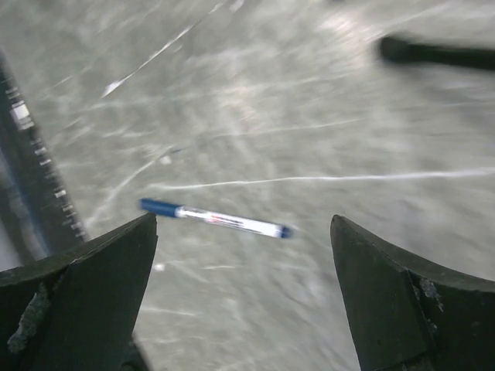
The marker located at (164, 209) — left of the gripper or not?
yep

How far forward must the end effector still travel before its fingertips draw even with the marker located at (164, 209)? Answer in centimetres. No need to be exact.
8 cm

